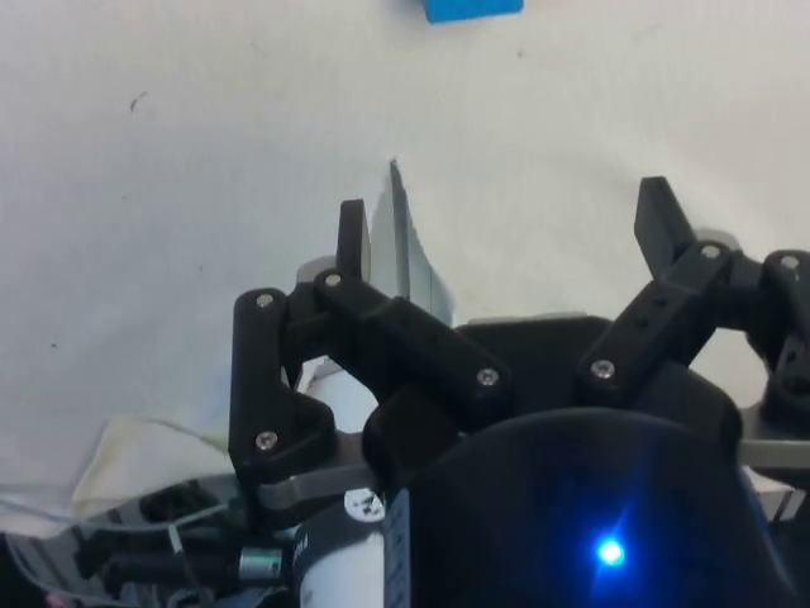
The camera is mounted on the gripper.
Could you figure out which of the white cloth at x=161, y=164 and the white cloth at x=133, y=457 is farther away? the white cloth at x=133, y=457
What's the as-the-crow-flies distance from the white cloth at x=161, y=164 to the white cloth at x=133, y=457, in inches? 11.1 inches
